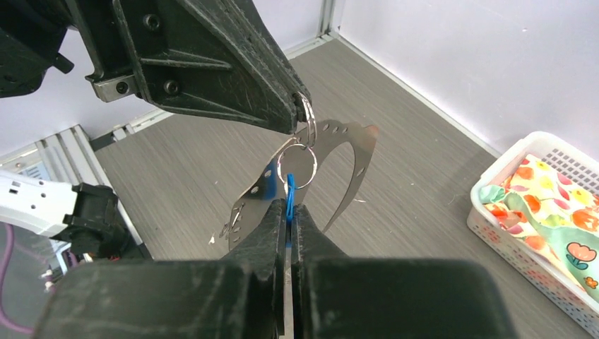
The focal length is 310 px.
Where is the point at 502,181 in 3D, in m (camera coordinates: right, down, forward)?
(0.401, 0.017, 0.588)

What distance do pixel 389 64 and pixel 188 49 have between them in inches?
31.64

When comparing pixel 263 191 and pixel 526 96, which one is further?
pixel 526 96

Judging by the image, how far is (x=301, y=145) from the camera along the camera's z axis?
0.436 ft

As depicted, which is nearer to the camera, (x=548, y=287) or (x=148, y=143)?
(x=548, y=287)

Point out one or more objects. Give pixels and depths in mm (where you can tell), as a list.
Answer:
- cloth (558, 201): 567 mm
- crescent plate (352, 138)
- basket (497, 212): 492 mm
- held key (284, 192)
- table (424, 162): 673 mm
- keyring (315, 169)

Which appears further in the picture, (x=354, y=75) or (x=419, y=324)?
(x=354, y=75)

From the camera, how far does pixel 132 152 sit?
647 millimetres

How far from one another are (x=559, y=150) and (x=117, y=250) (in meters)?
0.842

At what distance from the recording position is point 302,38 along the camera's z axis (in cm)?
93.0

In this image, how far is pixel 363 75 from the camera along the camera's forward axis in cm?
82.0

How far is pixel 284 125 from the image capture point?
127 mm

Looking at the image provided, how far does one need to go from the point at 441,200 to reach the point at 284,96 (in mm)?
592

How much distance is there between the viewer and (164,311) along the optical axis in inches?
1.23

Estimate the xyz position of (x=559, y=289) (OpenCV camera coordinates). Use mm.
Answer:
(419, 186, 481)

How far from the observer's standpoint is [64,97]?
2.039 ft

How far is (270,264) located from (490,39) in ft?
2.386

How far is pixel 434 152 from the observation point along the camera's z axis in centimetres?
69.1
